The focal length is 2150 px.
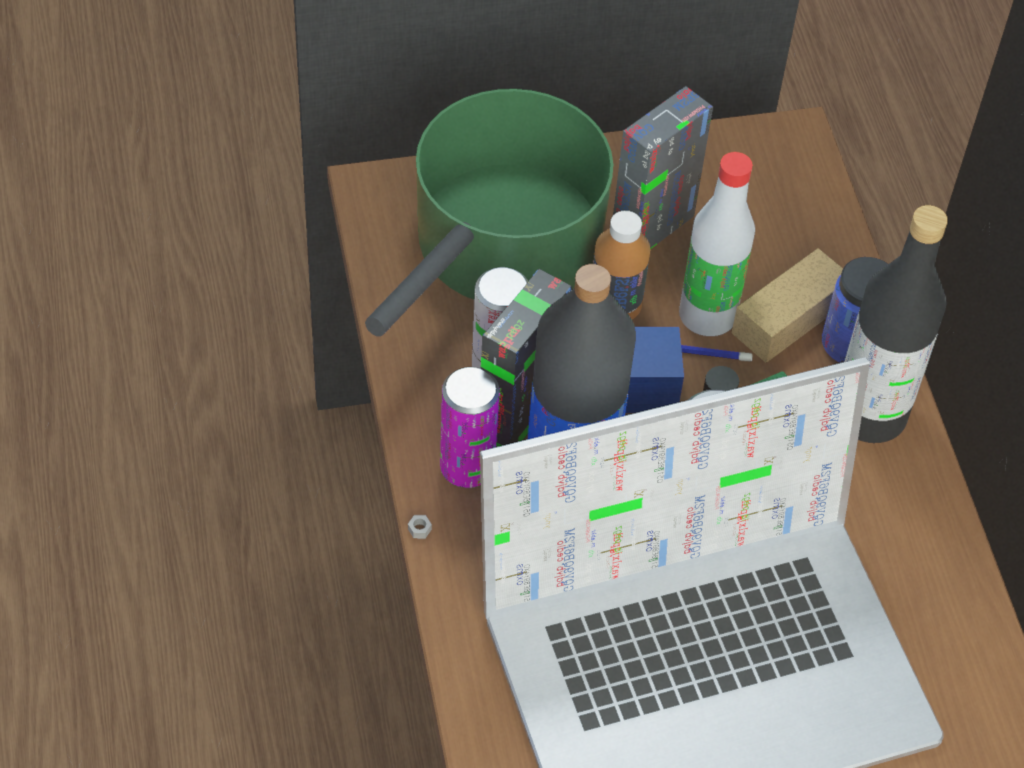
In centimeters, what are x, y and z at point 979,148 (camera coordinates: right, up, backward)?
(54.1, 27.2, -248.7)

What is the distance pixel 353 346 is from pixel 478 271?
68.3cm

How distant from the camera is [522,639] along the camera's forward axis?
1974 millimetres

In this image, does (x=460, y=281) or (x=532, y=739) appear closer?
(x=532, y=739)

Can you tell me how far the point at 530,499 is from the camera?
188.6 centimetres

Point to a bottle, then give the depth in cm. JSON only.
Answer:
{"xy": [899, 328], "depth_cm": 198.2}

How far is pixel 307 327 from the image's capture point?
301.4 cm

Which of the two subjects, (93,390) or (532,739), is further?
(93,390)

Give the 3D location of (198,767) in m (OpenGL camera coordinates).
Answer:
(-0.382, -0.467, -2.618)

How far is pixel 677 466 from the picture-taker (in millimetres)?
1919

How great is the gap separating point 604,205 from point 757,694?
52.9 centimetres

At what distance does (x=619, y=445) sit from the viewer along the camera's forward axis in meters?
1.873

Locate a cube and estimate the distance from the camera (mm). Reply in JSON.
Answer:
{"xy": [655, 369], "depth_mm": 2098}

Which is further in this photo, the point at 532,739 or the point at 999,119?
the point at 999,119

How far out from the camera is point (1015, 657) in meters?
1.998

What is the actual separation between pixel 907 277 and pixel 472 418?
417 mm

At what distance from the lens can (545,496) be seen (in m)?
1.890

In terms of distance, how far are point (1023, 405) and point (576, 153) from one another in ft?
2.017

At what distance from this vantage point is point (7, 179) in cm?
314.9
